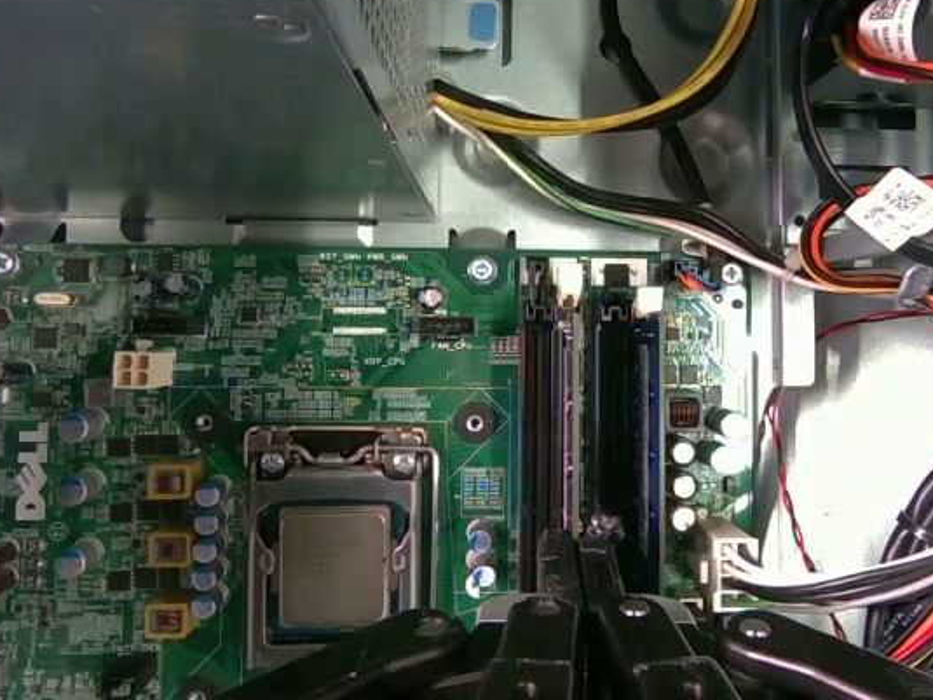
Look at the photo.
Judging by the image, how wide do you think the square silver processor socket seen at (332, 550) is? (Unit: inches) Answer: about 1.2 in
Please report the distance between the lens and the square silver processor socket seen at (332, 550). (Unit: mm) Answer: about 187 mm
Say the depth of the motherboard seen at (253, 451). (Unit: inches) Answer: about 7.5 in
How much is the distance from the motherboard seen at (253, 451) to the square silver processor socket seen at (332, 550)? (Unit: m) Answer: about 0.035 m
